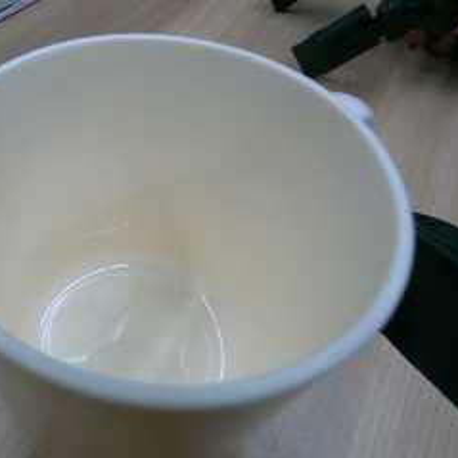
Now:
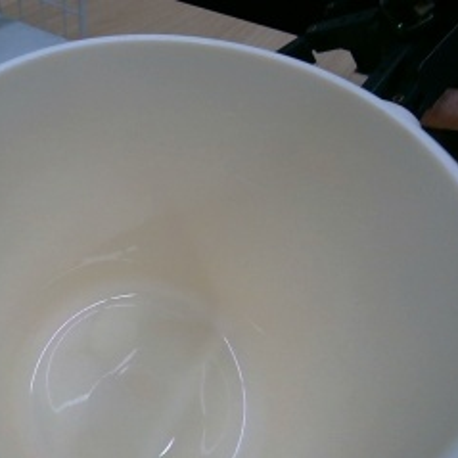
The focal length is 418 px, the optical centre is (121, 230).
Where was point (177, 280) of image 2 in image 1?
[181, 184]
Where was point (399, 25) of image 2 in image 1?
out of view
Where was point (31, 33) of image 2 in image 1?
out of view
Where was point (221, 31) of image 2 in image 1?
out of view
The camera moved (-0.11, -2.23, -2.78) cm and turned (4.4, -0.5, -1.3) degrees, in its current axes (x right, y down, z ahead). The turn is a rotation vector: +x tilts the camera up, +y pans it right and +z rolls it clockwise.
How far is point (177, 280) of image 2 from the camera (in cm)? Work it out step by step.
Same point in image 1: (181, 184)
Lens distortion: small
Without the rotation = (181, 184) rotated by (-4.4, 0.5, 1.3) degrees = (185, 218)
Shift in y = 218 - 280 = -62 px
Pixels from centre = 218 - 230 = -12 px
Depth = (focal length * move down - pixels from centre * move ahead) / shift = (418 * (-2.23) - (-12) * (-2.78)) / (-62) = (-932.14 - 33.36) / (-62) = -965.5 / (-62) = 15.6 cm
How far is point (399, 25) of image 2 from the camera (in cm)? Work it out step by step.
Same point in image 1: out of view, so can't triangulate
Depth by eye: about 25.1 cm
